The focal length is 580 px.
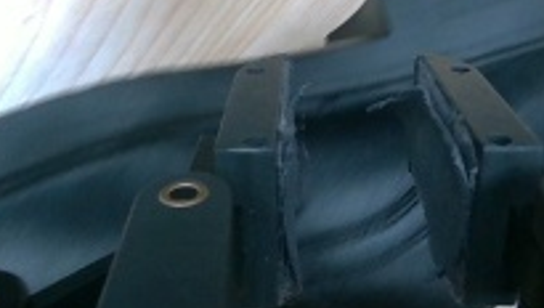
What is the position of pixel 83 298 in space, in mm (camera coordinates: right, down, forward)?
(-23, 17, 73)

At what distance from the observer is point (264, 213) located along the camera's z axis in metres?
0.084

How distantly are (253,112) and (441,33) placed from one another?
3.41 inches

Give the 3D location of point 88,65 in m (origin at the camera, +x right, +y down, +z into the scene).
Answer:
(-0.072, -0.035, 0.230)

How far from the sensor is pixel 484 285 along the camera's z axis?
0.284ft

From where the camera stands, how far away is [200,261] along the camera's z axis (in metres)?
0.066

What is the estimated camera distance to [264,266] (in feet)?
0.284

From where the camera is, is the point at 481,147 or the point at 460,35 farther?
the point at 460,35

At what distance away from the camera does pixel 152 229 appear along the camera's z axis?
7.2 cm

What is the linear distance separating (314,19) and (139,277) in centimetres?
18.5

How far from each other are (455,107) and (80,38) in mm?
179

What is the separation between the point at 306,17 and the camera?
9.19 inches

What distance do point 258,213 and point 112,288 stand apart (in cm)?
2.7

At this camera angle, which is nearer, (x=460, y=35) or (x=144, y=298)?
(x=144, y=298)

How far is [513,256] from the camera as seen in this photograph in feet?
0.273

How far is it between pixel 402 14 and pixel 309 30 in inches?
3.16

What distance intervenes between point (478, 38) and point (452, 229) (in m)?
0.087

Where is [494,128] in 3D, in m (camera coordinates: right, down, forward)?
(0.033, -0.004, 0.083)

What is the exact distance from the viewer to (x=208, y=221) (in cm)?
7.3

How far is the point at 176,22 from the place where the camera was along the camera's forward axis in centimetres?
23.2
